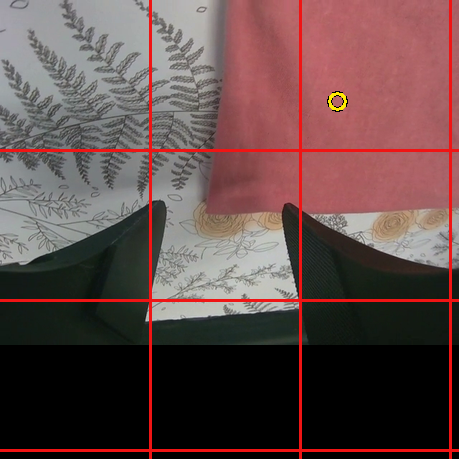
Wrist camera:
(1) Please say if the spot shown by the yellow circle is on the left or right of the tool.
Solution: Right.
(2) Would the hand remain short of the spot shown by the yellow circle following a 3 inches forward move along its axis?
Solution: No.
